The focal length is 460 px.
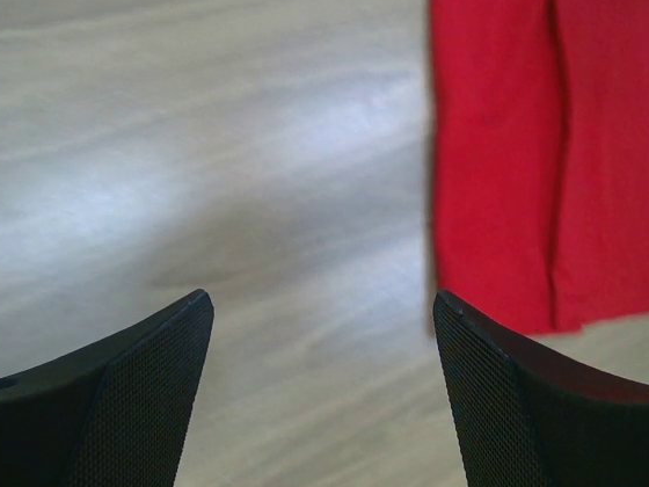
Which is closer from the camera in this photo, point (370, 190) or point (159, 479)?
point (159, 479)

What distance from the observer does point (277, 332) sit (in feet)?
0.855

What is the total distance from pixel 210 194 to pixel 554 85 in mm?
233

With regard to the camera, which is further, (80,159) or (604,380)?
(80,159)

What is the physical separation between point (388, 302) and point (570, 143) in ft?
0.535

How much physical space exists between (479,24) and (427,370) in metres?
0.219

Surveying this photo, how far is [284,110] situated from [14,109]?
13.1 cm

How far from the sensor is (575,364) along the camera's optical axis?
0.084 meters

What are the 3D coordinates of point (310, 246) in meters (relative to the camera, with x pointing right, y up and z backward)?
(-0.008, -0.002, -0.263)

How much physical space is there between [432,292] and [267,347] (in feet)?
0.355

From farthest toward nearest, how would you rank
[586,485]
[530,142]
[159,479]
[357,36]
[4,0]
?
[530,142] → [357,36] → [4,0] → [159,479] → [586,485]

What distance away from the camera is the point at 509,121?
28.7 cm

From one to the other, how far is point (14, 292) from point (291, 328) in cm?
14.0

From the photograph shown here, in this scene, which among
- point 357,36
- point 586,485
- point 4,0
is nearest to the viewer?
point 586,485

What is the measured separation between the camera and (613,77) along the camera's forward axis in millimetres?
305

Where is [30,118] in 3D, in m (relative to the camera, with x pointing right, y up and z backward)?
(-0.142, 0.060, -0.222)

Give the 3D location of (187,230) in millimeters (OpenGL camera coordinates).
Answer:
(-73, 7, -244)

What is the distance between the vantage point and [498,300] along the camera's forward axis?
29.3cm

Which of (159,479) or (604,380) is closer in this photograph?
(604,380)

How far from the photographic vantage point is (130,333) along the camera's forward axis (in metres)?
0.107

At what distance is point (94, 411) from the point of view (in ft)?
0.267

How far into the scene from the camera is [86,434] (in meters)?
0.079

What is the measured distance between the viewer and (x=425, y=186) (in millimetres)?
280
